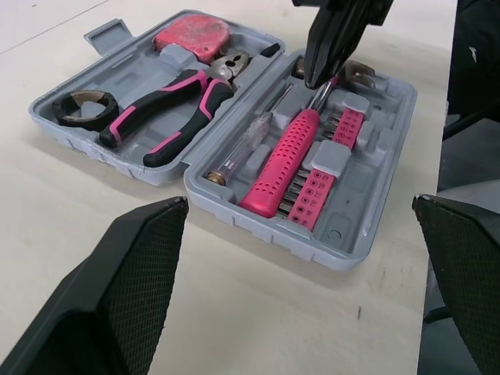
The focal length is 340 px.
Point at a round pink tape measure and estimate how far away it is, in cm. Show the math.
Pixel: (190, 34)
Edges: (165, 28), (225, 44)
Size in pixels = √((225 − 165)² + (44 − 28)²) = 62 px
Real size ≈ 5.9 cm
Depth = focal length × real size / size in pixels = 340 × 5.9 / 62 = 32.4 cm
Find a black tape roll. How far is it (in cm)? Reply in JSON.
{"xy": [83, 110], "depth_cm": 24.7}
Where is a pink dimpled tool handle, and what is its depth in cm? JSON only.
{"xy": [281, 162], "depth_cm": 22.7}
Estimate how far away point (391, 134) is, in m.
0.26
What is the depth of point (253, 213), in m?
0.20
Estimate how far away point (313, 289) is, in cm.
19.4
